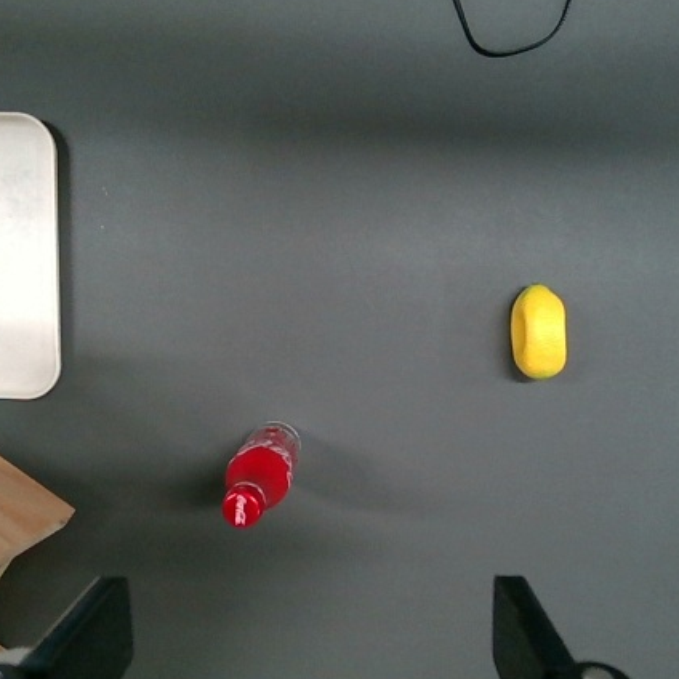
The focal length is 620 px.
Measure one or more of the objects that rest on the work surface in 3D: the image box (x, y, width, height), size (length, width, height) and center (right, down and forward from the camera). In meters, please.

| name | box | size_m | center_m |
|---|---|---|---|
| red bottle | [223, 423, 78, 105] | [0.047, 0.041, 0.188] | [-0.061, 0.102, 0.509] |
| yellow object | [511, 285, 56, 95] | [0.083, 0.042, 0.051] | [0.180, -0.007, 0.567] |

